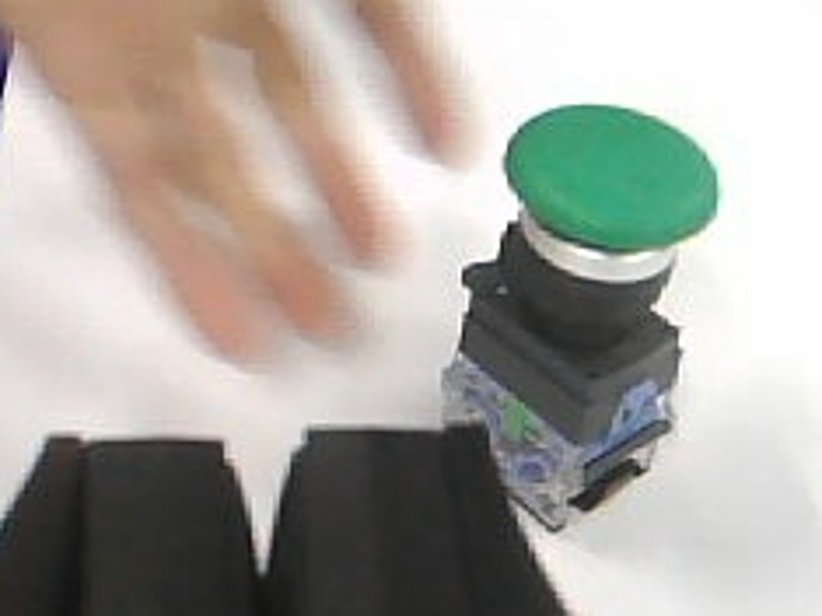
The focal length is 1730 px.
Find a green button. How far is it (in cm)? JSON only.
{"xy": [617, 180], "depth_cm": 30.0}
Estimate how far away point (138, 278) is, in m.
0.37
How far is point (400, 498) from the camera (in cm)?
10.2
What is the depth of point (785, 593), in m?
0.31
